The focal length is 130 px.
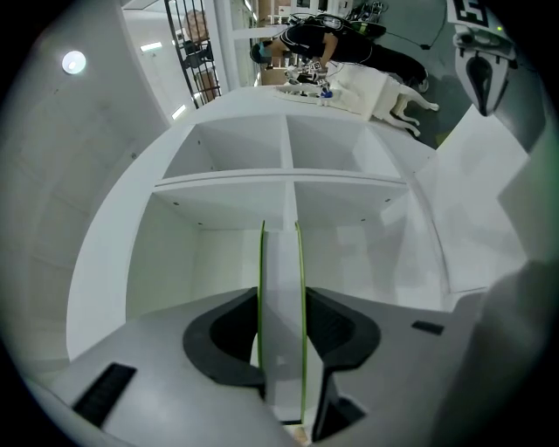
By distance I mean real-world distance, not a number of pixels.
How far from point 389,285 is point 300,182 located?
1.339ft

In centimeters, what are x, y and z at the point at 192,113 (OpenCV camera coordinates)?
(-91.2, -114.9, 99.5)

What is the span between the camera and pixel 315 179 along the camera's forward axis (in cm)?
24.2

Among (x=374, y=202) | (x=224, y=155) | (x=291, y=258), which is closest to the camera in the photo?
(x=291, y=258)

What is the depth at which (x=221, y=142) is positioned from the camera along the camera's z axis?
0.43 m

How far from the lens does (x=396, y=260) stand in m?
0.30

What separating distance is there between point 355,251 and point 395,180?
10.59 inches

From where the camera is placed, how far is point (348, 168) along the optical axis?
52.5 centimetres

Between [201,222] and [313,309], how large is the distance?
0.42 meters

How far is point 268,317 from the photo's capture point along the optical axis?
3.04 inches

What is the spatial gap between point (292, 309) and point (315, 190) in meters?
0.23

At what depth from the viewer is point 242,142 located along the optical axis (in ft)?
1.45

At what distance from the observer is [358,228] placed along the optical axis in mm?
461

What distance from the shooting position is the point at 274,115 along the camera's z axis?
0.35 meters

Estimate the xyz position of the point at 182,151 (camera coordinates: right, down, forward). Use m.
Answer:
(-0.287, -0.209, 0.310)

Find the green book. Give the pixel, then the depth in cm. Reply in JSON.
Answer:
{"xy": [282, 287], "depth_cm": 8.6}

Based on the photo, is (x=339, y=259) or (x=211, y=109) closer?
(x=339, y=259)

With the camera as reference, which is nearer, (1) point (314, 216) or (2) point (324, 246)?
(1) point (314, 216)
